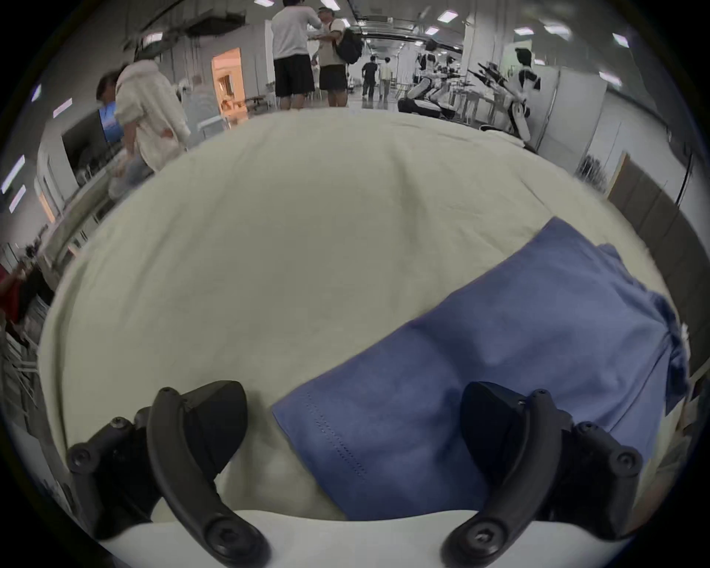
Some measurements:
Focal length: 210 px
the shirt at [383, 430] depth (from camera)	7.6 cm
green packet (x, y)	can't see any green packet
